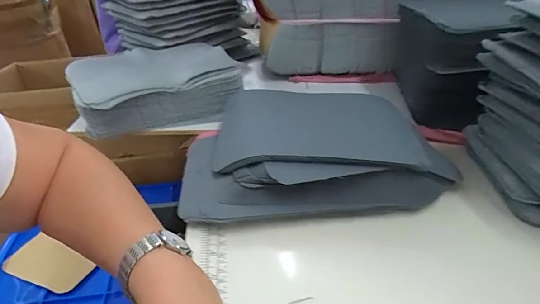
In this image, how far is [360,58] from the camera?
0.619 metres

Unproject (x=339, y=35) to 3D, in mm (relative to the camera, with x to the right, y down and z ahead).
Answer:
(119, -199, 594)

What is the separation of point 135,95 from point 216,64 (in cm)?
13.3

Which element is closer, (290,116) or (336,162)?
(336,162)

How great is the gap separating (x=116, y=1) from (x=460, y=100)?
0.584m

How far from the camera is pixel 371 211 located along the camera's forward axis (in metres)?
0.346

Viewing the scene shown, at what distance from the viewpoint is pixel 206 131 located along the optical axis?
50.4 centimetres

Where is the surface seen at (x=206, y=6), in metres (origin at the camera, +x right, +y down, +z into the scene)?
(-0.121, -0.280, 0.670)

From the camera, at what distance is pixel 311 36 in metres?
0.599

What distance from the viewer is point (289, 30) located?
596 mm

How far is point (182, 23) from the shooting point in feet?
2.117

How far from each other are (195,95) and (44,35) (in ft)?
5.966

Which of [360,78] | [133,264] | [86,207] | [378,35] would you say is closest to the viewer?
[133,264]

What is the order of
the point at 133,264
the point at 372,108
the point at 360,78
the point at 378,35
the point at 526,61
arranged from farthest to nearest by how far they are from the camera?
the point at 360,78
the point at 378,35
the point at 372,108
the point at 526,61
the point at 133,264

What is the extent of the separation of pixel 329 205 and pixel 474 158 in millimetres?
230

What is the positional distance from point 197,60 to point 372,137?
0.291 meters

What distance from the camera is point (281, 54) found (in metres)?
0.630

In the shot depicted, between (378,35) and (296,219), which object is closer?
(296,219)

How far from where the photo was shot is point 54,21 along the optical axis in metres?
1.844

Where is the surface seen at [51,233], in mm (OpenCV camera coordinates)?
(-179, 67, 285)

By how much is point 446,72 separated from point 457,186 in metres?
0.153

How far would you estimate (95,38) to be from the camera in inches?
82.58

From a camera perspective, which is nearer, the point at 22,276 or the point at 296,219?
the point at 296,219
